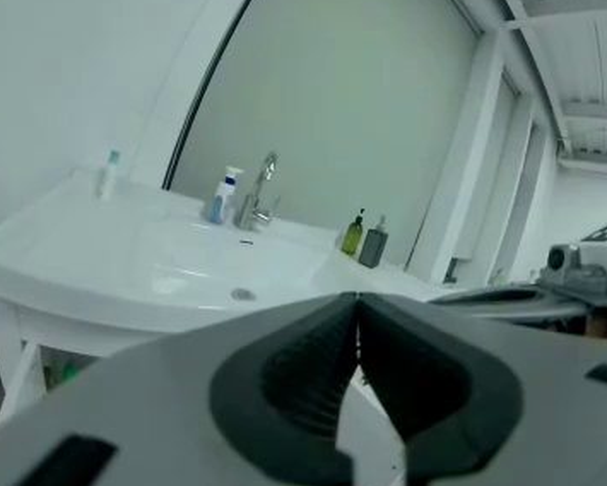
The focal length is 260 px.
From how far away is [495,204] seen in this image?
7.008ft

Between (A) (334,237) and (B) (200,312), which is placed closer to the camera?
(B) (200,312)

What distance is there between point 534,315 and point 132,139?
87.6 centimetres

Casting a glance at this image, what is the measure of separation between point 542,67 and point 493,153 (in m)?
1.055

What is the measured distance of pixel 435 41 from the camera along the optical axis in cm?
113.7

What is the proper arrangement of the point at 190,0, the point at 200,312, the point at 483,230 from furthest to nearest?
1. the point at 483,230
2. the point at 190,0
3. the point at 200,312

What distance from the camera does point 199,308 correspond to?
391mm

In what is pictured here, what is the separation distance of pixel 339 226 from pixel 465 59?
1577 millimetres

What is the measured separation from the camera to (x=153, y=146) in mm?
681

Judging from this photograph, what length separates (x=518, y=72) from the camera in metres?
1.528

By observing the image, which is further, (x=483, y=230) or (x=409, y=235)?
(x=483, y=230)

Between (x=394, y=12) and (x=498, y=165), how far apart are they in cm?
188.9

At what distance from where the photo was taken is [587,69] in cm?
118.2

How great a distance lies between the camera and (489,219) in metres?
2.180

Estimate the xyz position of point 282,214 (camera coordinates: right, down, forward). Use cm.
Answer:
(-9.5, -12.5, 118.2)

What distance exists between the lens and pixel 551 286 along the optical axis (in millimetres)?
141

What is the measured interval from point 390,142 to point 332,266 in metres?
0.838

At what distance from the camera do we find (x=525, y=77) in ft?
5.047

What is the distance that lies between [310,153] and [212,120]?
1.450ft

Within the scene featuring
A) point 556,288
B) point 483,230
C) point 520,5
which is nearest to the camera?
point 556,288

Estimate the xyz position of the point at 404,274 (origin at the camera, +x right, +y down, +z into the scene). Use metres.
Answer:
(0.369, 0.130, 0.932)

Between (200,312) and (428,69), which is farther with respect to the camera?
(428,69)

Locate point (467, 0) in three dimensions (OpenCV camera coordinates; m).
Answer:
(1.119, -1.664, 1.039)
